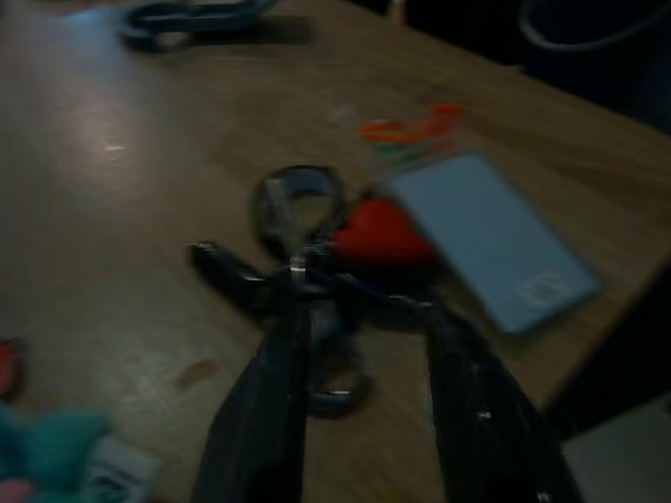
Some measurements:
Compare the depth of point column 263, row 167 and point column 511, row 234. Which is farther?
Point column 263, row 167.
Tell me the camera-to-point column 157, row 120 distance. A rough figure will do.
30 cm.
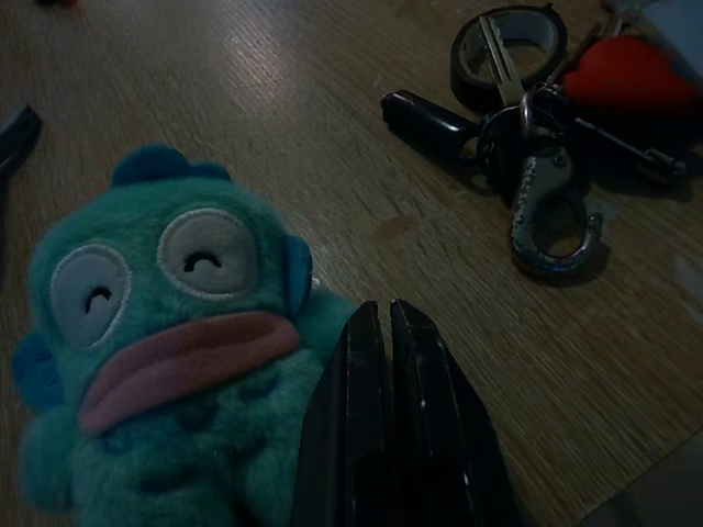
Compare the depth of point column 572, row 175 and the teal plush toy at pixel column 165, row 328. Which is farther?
Point column 572, row 175.
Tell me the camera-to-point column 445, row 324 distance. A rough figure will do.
13 cm.
